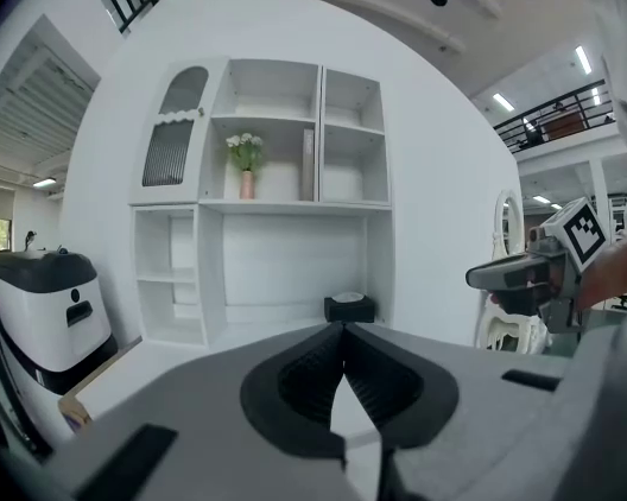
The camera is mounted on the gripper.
In this picture, how far from the camera is the spot at 467,152? Tell me briefly.
The estimated depth of the spot at 467,152 from the camera is 92.3 centimeters.

Camera distance of the spot at 266,138? Tell me briefly.
The spot at 266,138 lies at roughly 65.4 centimeters from the camera.

Is the separation between the spot at 464,289 and the camera under 170 centimeters? (yes/no)
Yes.

How far do you reckon the spot at 266,138 is from the spot at 467,152? Tell me briefly.
Measured point to point, the spot at 266,138 and the spot at 467,152 are 138.3 centimeters apart.

Give me the depth of the spot at 377,139. Tell me briefly.
Along the camera's viewing axis, the spot at 377,139 is 63.5 centimeters out.

The spot at 273,258: more than 40 centimeters from the lens or not? (yes/no)
Yes.

